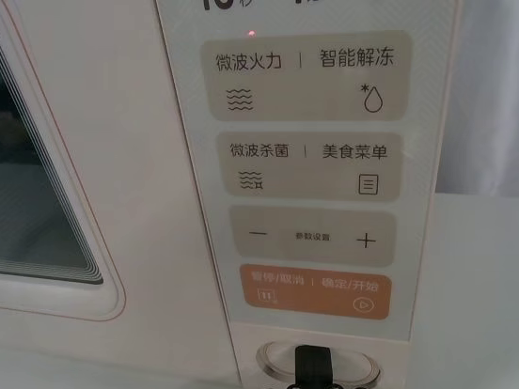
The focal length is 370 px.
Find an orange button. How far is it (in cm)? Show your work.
Position in the image: (353, 295)
Endpoints: (243, 286), (389, 298)
Apparent size = √((389 − 243)² + (298 − 286)²) = 146 px
True size ≈ 5.8 cm
Depth = focal length × true size / apparent size = 370 × 5.8 / 146 = 14.7 cm
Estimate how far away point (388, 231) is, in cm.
12.4
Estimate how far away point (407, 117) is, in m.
0.103
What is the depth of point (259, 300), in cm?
15.5
